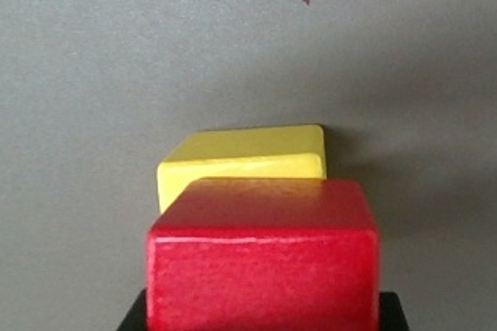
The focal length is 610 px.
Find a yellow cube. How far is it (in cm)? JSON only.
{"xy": [243, 155], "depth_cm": 18.9}
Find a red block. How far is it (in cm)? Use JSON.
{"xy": [263, 306], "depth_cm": 13.2}
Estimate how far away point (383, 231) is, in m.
0.230
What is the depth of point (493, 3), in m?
0.217
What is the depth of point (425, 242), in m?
0.230
